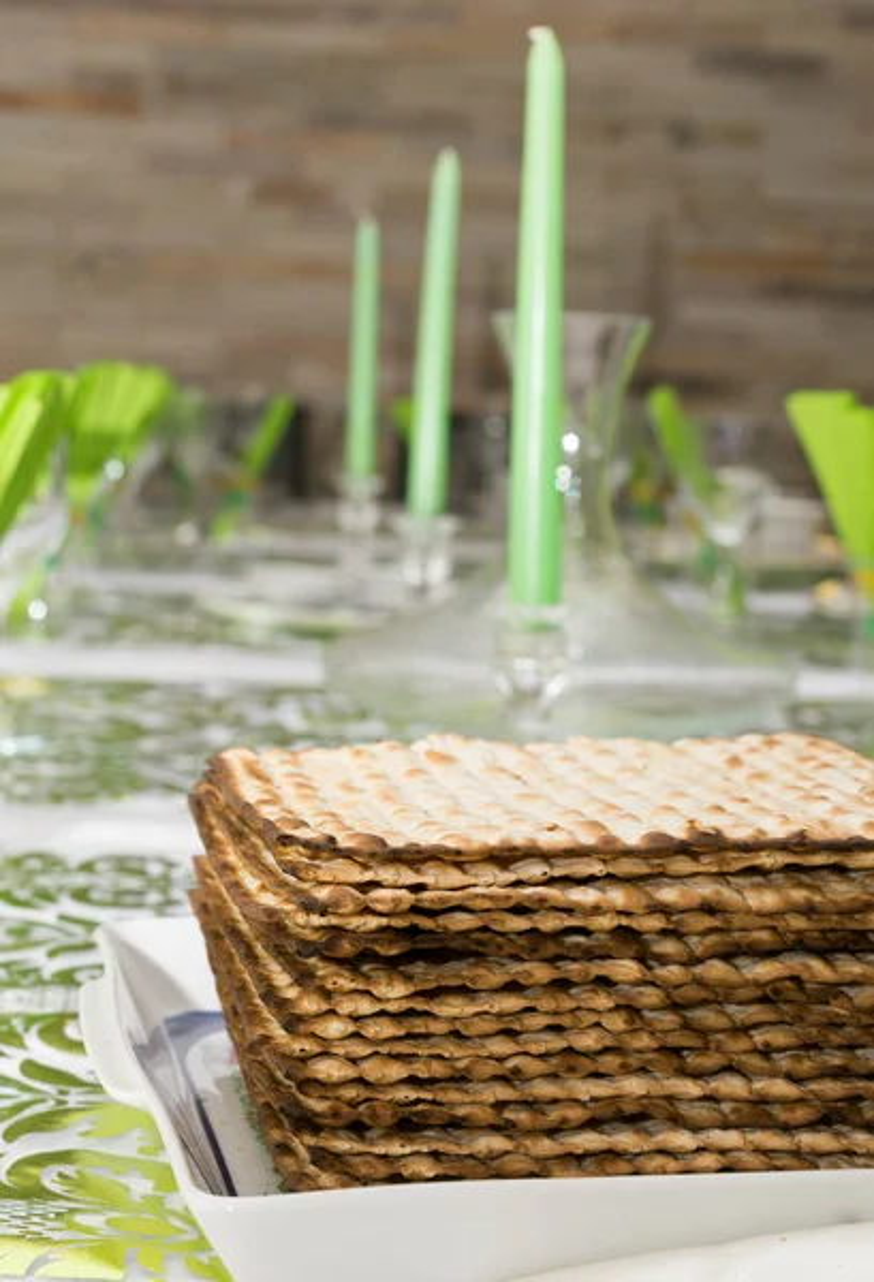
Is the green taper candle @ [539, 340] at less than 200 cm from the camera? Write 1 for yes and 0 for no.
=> 1
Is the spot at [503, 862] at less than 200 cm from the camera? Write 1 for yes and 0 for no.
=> 1
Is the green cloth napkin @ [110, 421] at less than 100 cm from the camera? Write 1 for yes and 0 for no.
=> 0
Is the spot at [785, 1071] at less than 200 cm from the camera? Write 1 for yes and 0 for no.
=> 1
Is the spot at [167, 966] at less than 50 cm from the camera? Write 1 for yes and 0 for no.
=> 0
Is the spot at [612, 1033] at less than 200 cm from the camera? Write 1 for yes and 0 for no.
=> 1
